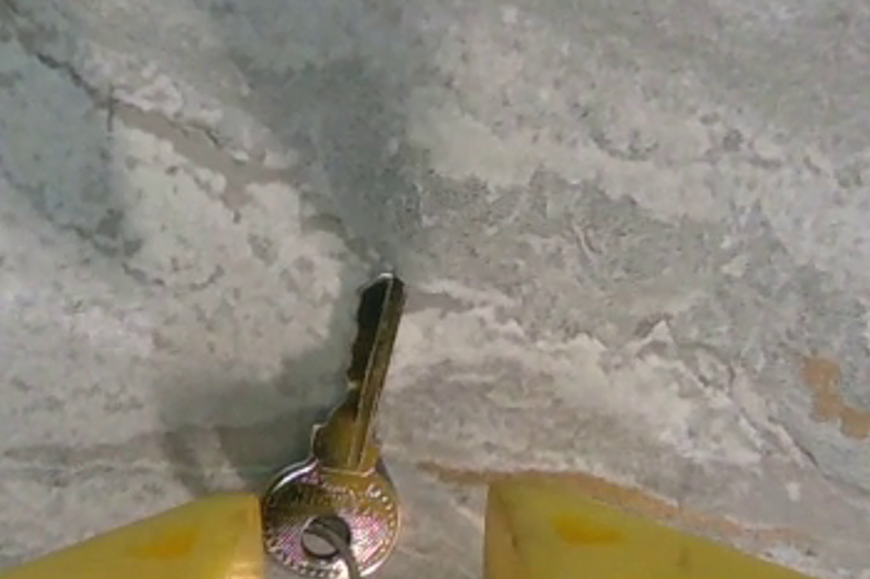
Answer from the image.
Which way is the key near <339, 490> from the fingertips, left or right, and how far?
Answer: 0.4 cm to the left
